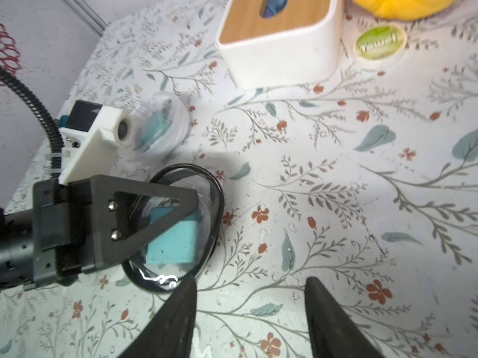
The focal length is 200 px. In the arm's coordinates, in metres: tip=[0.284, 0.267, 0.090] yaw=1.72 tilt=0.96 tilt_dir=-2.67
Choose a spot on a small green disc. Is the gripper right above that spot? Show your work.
Small green disc: pixel (381, 41)
Where the gripper would land: (293, 283)
Error right in the image ≈ 0.108 m
Error up in the image ≈ 0.201 m
Image right, in the arm's axes = (cos(yaw), sin(yaw)) = (cos(1.72), sin(1.72)) = (-0.149, 0.989)
Image up, in the arm's axes = (-sin(yaw), cos(yaw)) = (-0.989, -0.149)
Move = error right × image right + error up × image up = 0.108 × (-0.149, 0.989) + 0.201 × (-0.989, -0.149) = (-0.215, 0.077) m
Target = tip + move = (0.284, 0.267) + (-0.215, 0.077) = (0.069, 0.344) m
Length of the move = √((-0.215)² + 0.077²) = 0.228 m
Lined up (within 0.02 m)? 0.228 ≥ 0.02, so no
